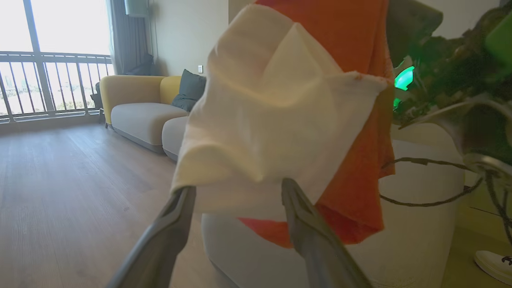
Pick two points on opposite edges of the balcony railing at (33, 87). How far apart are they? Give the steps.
Physical size: about 74.1 cm
Edges: (33, 52), (33, 115)
Apparent size = 115 - 52 = 63 px
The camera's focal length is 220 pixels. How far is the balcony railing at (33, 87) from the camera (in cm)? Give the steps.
Depth = focal length * physical size / apparent size = 220 * 74.1 / 63 = 258.8 cm
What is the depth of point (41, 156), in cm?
177.9
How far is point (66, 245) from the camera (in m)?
0.871
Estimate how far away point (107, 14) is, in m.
2.823
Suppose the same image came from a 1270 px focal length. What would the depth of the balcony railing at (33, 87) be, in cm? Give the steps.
Depth = focal length * physical size / apparent size = 1270 * 74.1 / 63 = 1493.8 cm
